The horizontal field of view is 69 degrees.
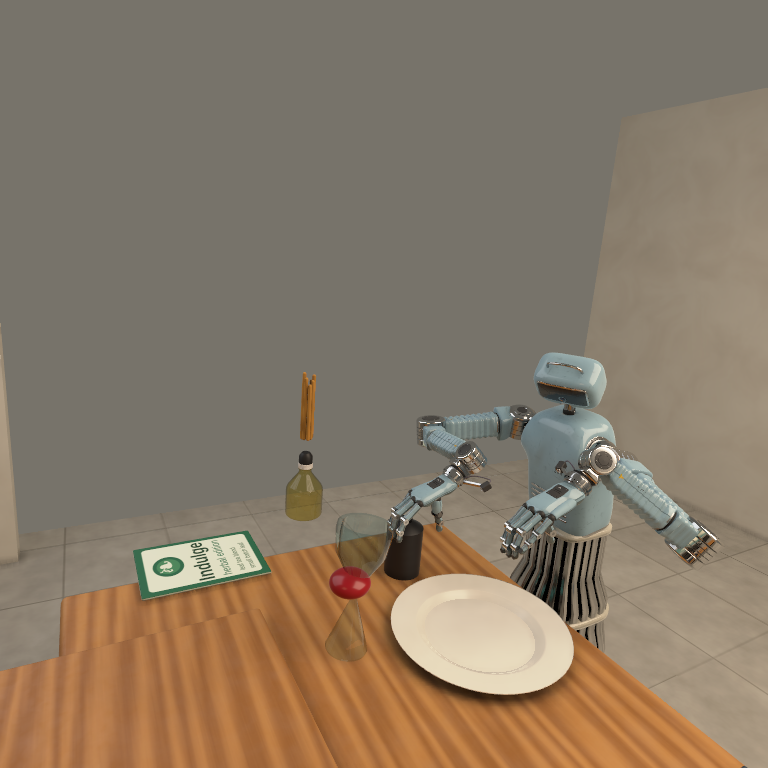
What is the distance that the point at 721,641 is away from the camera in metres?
2.551

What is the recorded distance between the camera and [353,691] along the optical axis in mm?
1103

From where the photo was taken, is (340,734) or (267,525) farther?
(267,525)

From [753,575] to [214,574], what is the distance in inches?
122.82

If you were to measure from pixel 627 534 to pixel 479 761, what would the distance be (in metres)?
2.919

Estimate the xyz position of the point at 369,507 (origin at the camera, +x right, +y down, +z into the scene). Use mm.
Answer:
(-95, 810, 3627)

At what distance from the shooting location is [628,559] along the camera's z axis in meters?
3.217

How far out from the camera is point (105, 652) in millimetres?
1116

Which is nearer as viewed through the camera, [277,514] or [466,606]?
[466,606]

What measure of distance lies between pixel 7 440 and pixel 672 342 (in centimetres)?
420.0

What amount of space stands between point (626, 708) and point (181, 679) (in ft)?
2.895

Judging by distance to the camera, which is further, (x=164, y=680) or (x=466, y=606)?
(x=466, y=606)

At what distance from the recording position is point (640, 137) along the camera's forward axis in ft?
13.834

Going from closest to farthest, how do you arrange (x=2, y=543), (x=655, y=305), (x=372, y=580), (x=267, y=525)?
(x=372, y=580) → (x=2, y=543) → (x=267, y=525) → (x=655, y=305)

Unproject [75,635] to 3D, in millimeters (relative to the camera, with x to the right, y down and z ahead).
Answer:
(-669, 545, 1199)

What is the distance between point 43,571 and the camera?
2691 millimetres

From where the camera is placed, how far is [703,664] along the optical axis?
239.1cm

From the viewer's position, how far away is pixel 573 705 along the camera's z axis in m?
1.110

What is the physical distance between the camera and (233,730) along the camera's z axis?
0.960 meters

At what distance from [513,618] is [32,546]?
2.663 m

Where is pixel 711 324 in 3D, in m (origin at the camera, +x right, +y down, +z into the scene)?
(2.256, -0.410, 3.809)

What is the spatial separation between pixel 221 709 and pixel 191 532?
231.0 centimetres

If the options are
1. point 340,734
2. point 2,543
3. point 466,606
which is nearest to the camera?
point 340,734
